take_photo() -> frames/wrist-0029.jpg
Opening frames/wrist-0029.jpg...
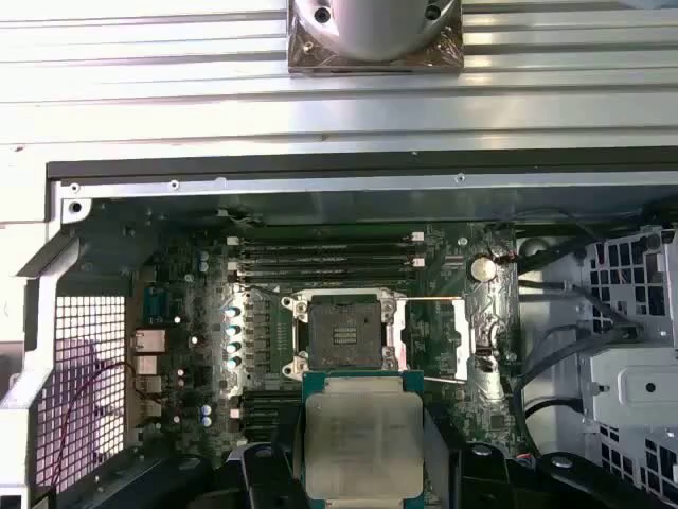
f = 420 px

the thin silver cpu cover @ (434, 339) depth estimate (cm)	34.1
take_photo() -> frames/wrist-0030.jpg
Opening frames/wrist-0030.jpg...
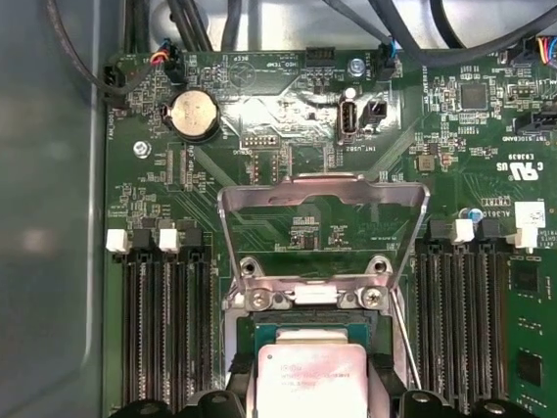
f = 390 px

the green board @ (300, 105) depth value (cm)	17.1
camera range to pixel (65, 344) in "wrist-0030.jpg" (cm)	14.2
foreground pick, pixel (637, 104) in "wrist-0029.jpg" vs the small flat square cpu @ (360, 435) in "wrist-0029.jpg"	small flat square cpu @ (360, 435) in "wrist-0029.jpg"
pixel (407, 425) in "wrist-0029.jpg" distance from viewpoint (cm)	15.5
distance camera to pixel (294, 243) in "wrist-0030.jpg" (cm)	16.6
